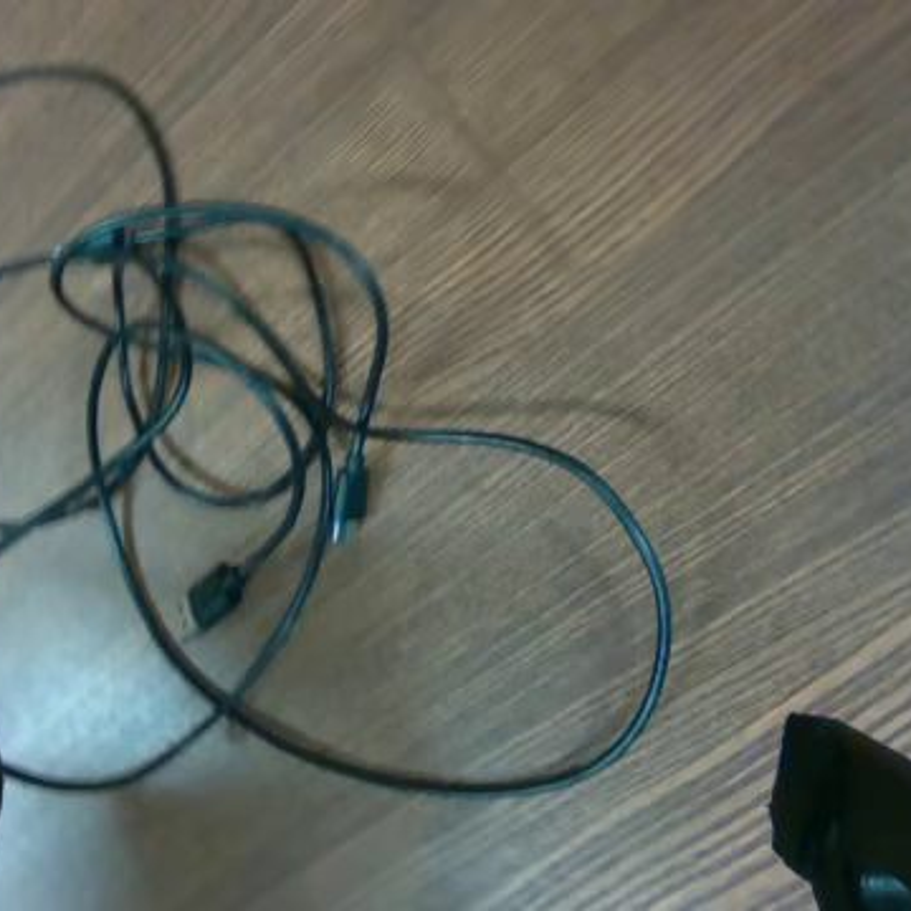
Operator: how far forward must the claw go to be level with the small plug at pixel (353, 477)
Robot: 159 millimeters
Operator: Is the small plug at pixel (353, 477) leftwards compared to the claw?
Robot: Yes
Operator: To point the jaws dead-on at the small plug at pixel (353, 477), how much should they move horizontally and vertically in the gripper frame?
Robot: 15 millimeters left, 42 millimeters down
